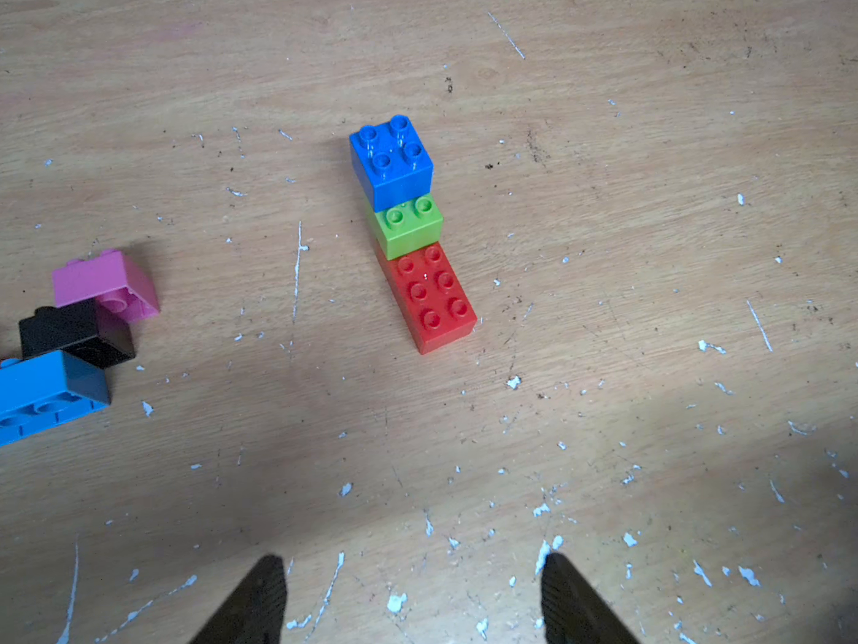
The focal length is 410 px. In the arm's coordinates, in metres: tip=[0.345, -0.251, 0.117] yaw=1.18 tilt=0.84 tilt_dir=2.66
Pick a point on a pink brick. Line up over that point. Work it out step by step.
Pink brick: at (105, 278)
Going straight down, the gripper lands at: (378, 540)
Gap right in the image ≈ -0.133 m
Gap up in the image ≈ 0.107 m
Image right, in the arm's axes = (cos(yaw), sin(yaw)) = (cos(1.18), sin(1.18)) = (0.381, 0.925)
Image up, in the arm's axes = (-sin(yaw), cos(yaw)) = (-0.925, 0.381)
Move = gap right · image right + gap up · image up = -0.133 · (0.381, 0.925) + 0.107 · (-0.925, 0.381) = (-0.150, -0.082) m
Target = tip + move = (0.345, -0.251) + (-0.150, -0.082) = (0.195, -0.333) m
Distance to move = √((-0.150)² + (-0.082)²) = 0.171 m
Lined up before the move (within 0.02 m)? 0.171 ≥ 0.02, so no
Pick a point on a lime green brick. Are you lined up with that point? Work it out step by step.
Lime green brick: at (408, 226)
Going straight down, the gripper lands at: (378, 540)
Gap right in the image ≈ 0.010 m
Gap up in the image ≈ 0.136 m
Image right, in the arm's axes = (cos(yaw), sin(yaw)) = (cos(1.18), sin(1.18)) = (0.381, 0.925)
Image up, in the arm's axes = (-sin(yaw), cos(yaw)) = (-0.925, 0.381)
Move = gap right · image right + gap up · image up = 0.010 · (0.381, 0.925) + 0.136 · (-0.925, 0.381) = (-0.122, 0.061) m
Target = tip + move = (0.345, -0.251) + (-0.122, 0.061) = (0.223, -0.190) m
Distance to move = √((-0.122)² + 0.061²) = 0.136 m
Lined up (within 0.02 m)? 0.136 ≥ 0.02, so no
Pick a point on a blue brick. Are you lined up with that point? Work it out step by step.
Blue brick: at (3, 406)
Going straight down, the gripper lands at: (378, 540)
Gap right in the image ≈ -0.160 m
Gap up in the image ≈ 0.051 m
Image right, in the arm's axes = (cos(yaw), sin(yaw)) = (cos(1.18), sin(1.18)) = (0.381, 0.925)
Image up, in the arm's axes = (-sin(yaw), cos(yaw)) = (-0.925, 0.381)
Move = gap right · image right + gap up · image up = -0.160 · (0.381, 0.925) + 0.051 · (-0.925, 0.381) = (-0.108, -0.129) m
Target = tip + move = (0.345, -0.251) + (-0.108, -0.129) = (0.237, -0.380) m
Distance to move = √((-0.108)² + (-0.129)²) = 0.168 m
Lined up (within 0.02 m)? 0.168 ≥ 0.02, so no
